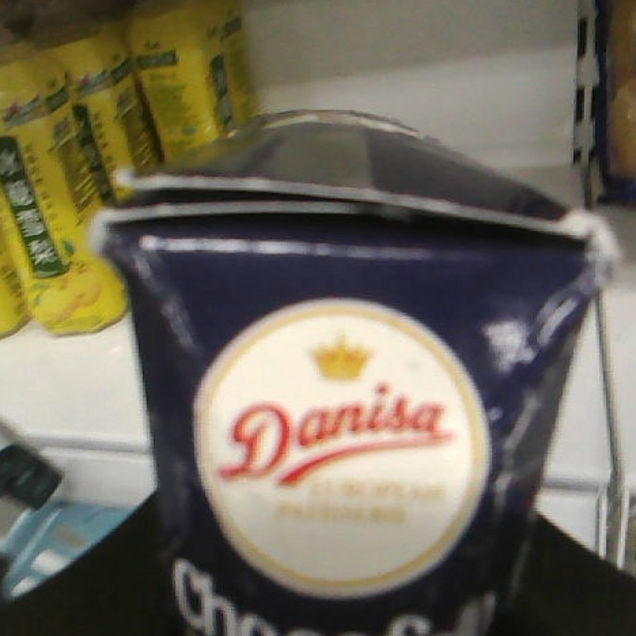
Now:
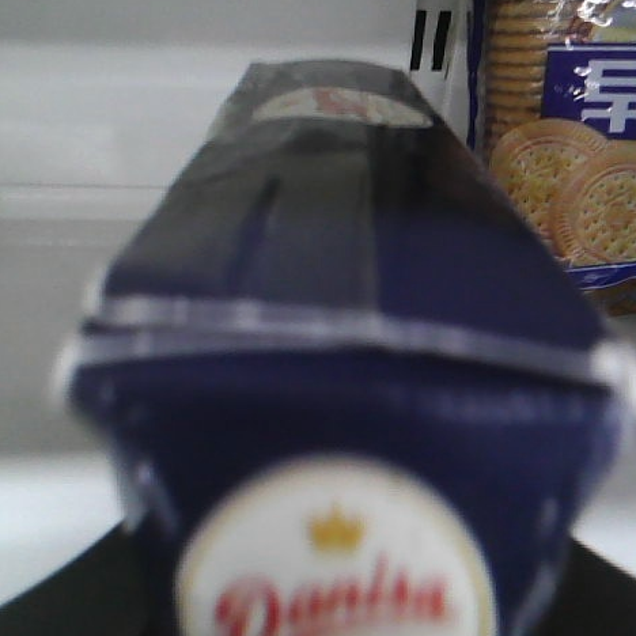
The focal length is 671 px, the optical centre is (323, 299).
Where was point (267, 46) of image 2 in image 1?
[478, 53]
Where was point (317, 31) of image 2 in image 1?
[510, 40]
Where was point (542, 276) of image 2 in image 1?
moved
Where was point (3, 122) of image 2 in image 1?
hidden
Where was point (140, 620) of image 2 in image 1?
on the gripper
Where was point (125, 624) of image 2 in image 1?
on the gripper
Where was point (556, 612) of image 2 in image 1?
on the gripper
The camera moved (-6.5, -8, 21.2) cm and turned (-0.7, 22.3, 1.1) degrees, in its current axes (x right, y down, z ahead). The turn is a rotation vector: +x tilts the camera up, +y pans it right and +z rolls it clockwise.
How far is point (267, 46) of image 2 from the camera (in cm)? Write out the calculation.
In image 1: (478, 53)
Lens distortion: small
With the camera's turn undone = (478, 53) rotated by (0.7, -22.3, -1.1) degrees = (208, 46)
Disparity in x = 208 - 267 = -59 px
Pixels from centre = 208 - 323 = -115 px
Depth = (focal length * move right - pixels from centre * move ahead) / disparity = (671 * (-6.5) - (-115) * 21.2) / (-59) = (-4361.5 - (-2438)) / (-59) = -1923.5 / (-59) = 32.6 cm
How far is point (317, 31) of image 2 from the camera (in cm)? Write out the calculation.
In image 1: (510, 40)
Lens distortion: small
With the camera's turn undone = (510, 40) rotated by (0.7, -22.3, -1.1) degrees = (239, 37)
Disparity in x = 239 - 317 = -78 px
Pixels from centre = 239 - 323 = -84 px
Depth = (focal length * move right - pixels from centre * move ahead) / disparity = (671 * (-6.5) - (-84) * 21.2) / (-78) = (-4361.5 - (-1780.8)) / (-78) = -2580.7 / (-78) = 33.1 cm
